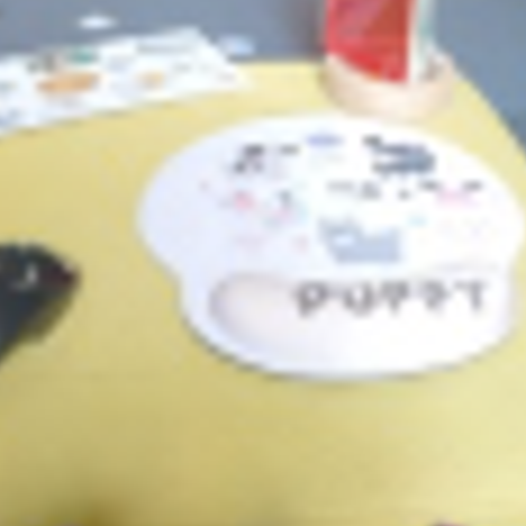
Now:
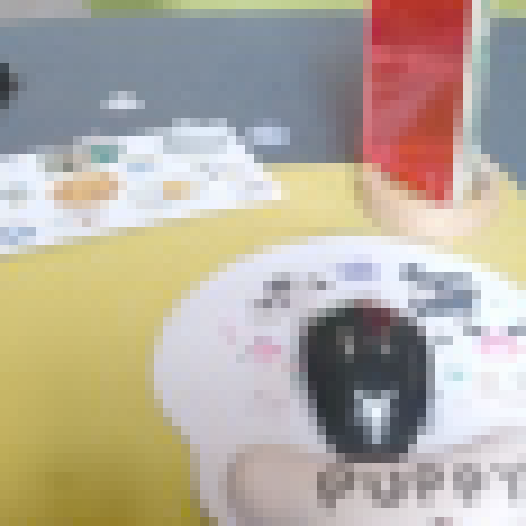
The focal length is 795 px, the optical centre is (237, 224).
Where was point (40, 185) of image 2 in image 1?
[25, 81]
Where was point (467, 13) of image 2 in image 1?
out of view
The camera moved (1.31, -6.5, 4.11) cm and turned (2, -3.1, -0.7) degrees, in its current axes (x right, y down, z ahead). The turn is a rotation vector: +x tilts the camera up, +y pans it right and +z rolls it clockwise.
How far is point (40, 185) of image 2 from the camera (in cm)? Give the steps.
Match in image 1: (25, 81)
Lens distortion: too large to triangulate
Depth by eye ≈ 58.3 cm
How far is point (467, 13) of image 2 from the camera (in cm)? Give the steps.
Match in image 1: out of view, so can't triangulate
Depth by eye ≈ 43.6 cm
